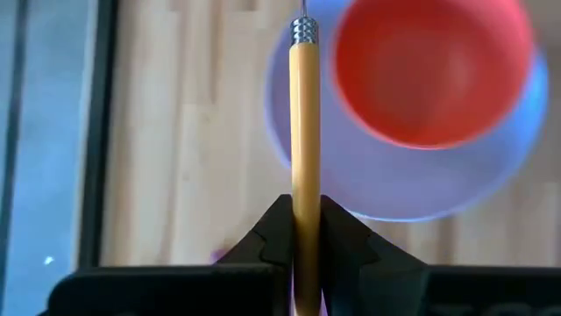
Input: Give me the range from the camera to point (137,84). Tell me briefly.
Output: From the viewpoint of this photo, point (137,84) is 35.9cm away.
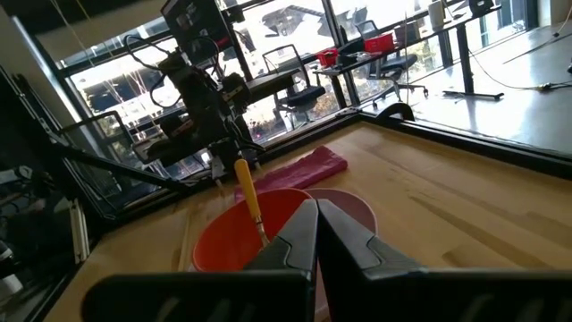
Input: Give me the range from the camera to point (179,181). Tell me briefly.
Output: From the viewpoint of this photo, point (179,181) is 74.6cm away.
